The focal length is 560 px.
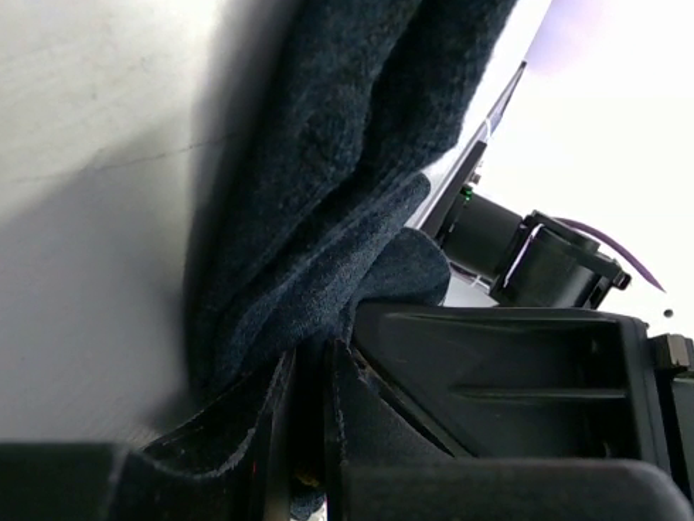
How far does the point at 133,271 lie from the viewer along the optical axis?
0.236 feet

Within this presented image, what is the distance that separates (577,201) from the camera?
2.475 ft

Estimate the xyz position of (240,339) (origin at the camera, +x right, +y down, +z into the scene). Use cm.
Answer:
(-2.1, 1.5, 10.8)

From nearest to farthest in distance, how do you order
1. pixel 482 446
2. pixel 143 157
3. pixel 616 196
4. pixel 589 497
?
pixel 589 497
pixel 143 157
pixel 482 446
pixel 616 196

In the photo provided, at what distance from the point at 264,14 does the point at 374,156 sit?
0.046m

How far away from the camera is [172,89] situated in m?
0.060

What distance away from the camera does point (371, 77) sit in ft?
0.316

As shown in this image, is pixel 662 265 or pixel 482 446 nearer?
pixel 482 446

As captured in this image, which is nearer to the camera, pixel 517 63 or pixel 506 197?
pixel 517 63

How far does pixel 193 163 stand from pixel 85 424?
0.134ft

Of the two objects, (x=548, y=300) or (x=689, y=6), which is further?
(x=689, y=6)

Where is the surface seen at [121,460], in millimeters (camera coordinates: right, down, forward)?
(-13, 12, 32)

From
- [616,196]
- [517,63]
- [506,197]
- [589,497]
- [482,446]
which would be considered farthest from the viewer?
[506,197]

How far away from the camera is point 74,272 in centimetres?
6.0

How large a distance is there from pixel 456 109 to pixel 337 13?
35mm

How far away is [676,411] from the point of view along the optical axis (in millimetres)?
154

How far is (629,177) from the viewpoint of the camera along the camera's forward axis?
703mm

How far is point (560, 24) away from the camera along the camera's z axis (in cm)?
63.6

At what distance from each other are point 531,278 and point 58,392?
0.424 metres

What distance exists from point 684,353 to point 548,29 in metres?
0.584

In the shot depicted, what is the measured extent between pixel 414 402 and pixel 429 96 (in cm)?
8.0

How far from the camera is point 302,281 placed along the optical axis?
12.0cm

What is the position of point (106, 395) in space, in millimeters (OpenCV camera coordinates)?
(-36, 20, 81)
